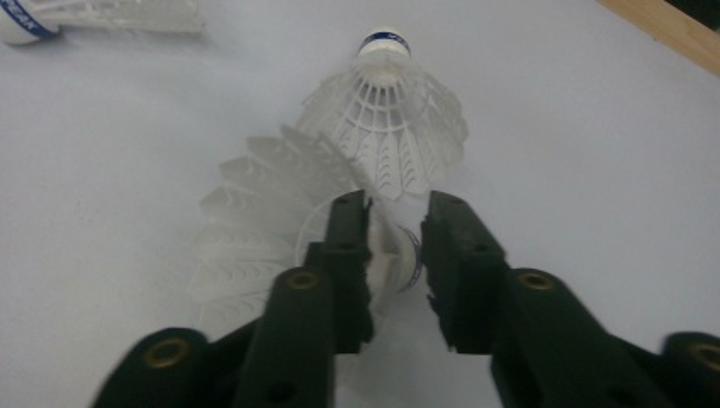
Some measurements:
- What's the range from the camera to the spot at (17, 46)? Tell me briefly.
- Approximately 6.1 in.
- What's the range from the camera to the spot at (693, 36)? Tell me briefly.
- Approximately 12.2 in.
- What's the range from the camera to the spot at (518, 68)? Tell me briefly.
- Approximately 8.7 in.
